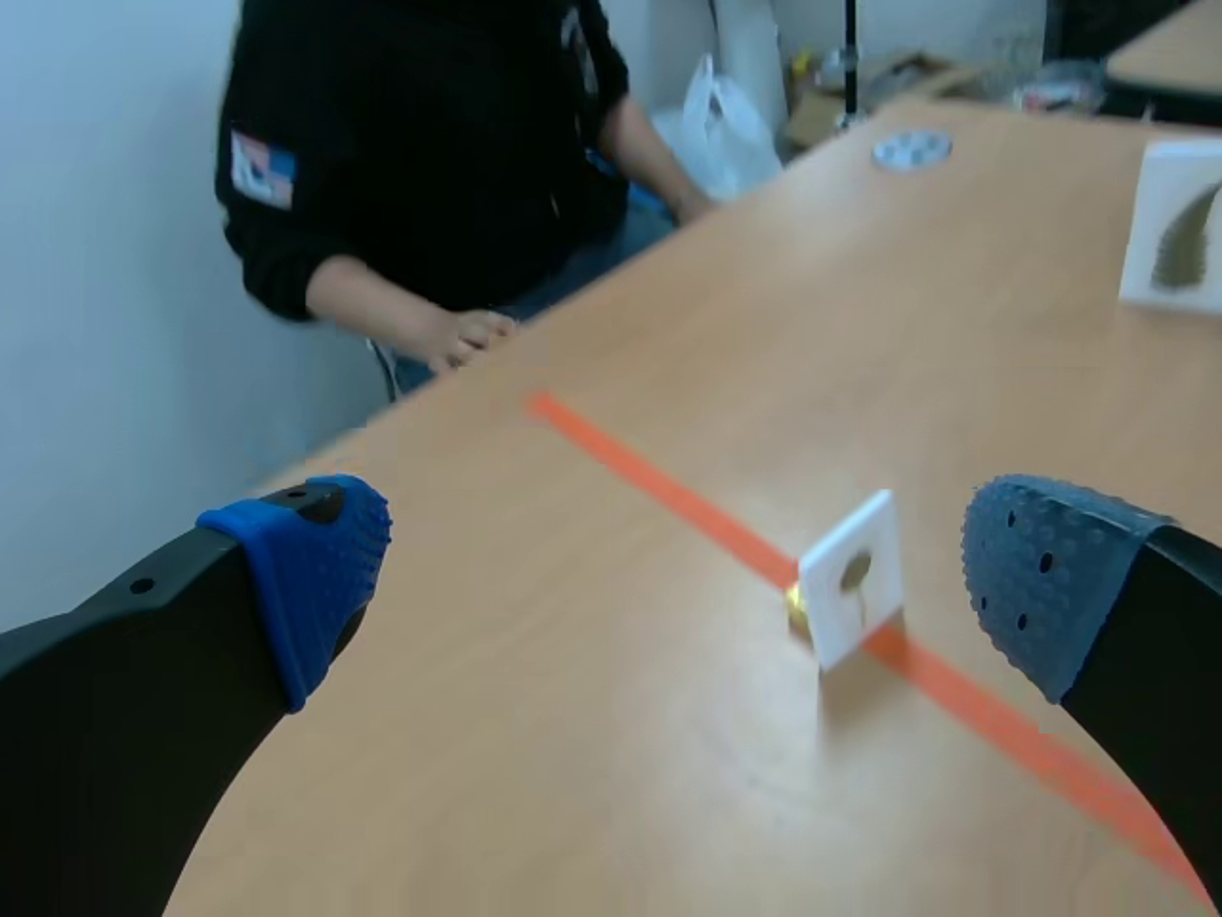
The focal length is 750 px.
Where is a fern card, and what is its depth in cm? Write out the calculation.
Pixel: (1173, 262)
Endpoints: (1171, 142), (1171, 306)
Size in pixels = 306 − 142 = 164 px
Physical size ≈ 10.4 cm
Depth = focal length × physical size ÷ size in pixels = 750 × 10.4 ÷ 164 = 47.6 cm
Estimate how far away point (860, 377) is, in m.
0.51
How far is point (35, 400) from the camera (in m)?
0.76
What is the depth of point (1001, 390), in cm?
47.2
